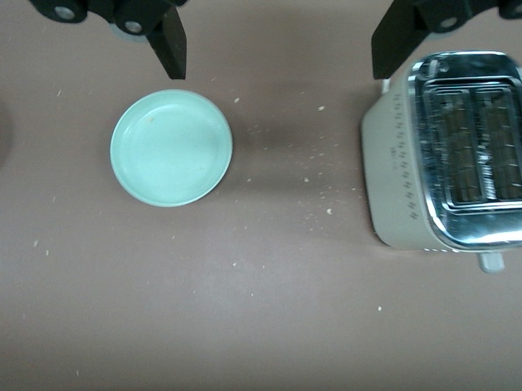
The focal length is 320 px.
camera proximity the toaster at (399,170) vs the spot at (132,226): the toaster at (399,170)
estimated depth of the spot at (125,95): 55.9 centimetres
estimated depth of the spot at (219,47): 58.0 centimetres
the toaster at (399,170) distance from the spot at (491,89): 14.5 centimetres
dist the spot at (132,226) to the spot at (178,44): 43.7 centimetres
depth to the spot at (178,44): 13.8 centimetres
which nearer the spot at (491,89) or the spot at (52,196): the spot at (491,89)
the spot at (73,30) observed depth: 57.6 centimetres
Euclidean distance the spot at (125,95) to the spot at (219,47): 19.0 centimetres
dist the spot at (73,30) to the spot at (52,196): 30.9 centimetres
